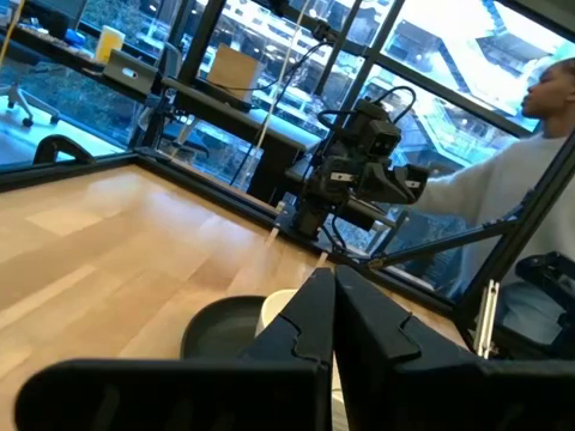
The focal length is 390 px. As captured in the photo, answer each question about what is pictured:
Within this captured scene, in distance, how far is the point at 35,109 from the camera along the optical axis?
354.7 cm

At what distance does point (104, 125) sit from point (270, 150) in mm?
3014

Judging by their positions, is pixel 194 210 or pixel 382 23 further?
pixel 382 23

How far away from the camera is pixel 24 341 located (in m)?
0.293

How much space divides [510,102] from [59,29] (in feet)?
11.270

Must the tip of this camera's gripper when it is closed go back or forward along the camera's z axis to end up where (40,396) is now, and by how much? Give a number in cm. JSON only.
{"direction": "back", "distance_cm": 7.4}

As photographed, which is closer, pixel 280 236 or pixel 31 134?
pixel 280 236

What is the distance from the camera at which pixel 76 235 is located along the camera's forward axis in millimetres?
456

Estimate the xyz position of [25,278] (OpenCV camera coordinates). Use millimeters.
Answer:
(-238, 57, 354)

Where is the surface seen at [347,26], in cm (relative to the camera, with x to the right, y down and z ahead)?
(49.4, -153.8, 315.3)

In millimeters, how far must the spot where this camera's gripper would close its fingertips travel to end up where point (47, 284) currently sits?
347

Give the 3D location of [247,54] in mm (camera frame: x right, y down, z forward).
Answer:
(-142, -573, 1387)

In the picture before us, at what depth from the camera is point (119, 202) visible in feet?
1.931

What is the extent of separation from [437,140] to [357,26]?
119.7cm

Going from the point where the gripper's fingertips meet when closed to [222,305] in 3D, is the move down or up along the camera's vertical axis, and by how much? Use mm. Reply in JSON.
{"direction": "down", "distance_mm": 73}

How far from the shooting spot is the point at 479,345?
0.693 metres

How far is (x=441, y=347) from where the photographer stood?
0.199 feet

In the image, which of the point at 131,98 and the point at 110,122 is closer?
the point at 131,98

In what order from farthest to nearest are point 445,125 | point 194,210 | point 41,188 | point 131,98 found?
point 445,125
point 131,98
point 194,210
point 41,188

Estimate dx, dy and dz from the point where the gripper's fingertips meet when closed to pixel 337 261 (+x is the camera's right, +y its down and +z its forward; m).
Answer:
(0.088, 0.073, 0.673)

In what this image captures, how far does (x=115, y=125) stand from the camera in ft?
11.711

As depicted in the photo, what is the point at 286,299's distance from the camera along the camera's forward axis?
358 mm

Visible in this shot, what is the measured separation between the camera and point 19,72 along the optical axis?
3.370 metres

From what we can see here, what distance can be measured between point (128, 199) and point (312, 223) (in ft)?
1.108

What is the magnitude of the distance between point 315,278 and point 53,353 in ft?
0.939

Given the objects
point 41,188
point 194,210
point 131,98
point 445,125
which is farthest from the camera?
point 445,125

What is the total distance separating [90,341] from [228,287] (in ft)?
0.672
